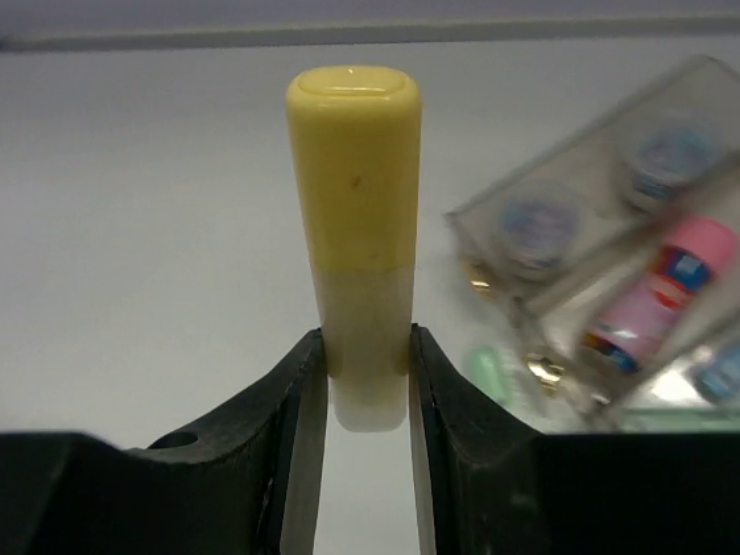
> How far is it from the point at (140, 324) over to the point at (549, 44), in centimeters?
45.4
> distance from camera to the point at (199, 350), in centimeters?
44.4
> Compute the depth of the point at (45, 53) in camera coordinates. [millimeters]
669
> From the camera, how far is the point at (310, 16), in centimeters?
55.5
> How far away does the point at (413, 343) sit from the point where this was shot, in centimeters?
13.0
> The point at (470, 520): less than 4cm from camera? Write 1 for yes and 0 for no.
0
